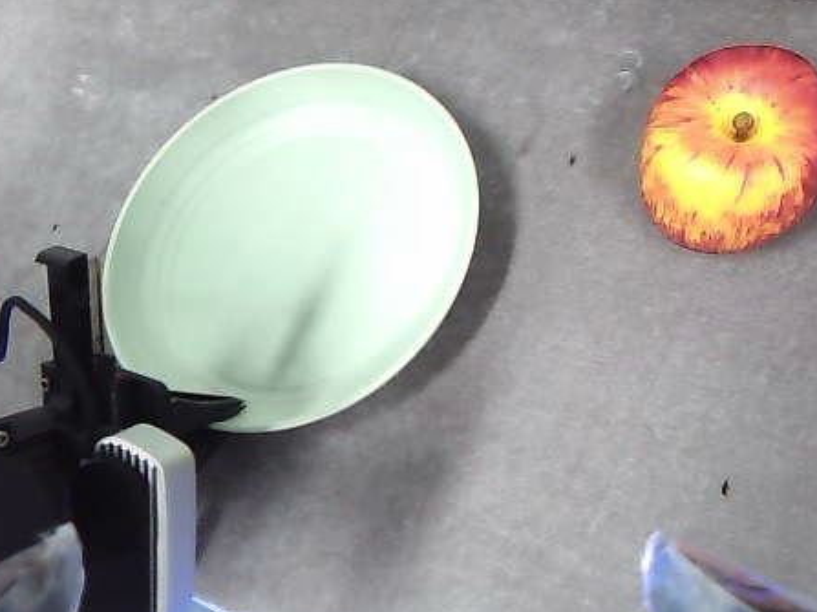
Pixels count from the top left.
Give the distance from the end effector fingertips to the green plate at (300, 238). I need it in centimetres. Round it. Distance is 32 centimetres.
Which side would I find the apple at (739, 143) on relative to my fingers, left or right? Hmm, right.
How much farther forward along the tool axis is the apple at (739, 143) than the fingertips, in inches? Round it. Approximately 8 inches.
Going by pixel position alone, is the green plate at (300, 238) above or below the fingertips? The green plate at (300, 238) appears above the fingertips in the image.
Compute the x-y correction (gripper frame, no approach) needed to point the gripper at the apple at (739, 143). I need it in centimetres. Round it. You'd move 13 centimetres right and 5 centimetres up.
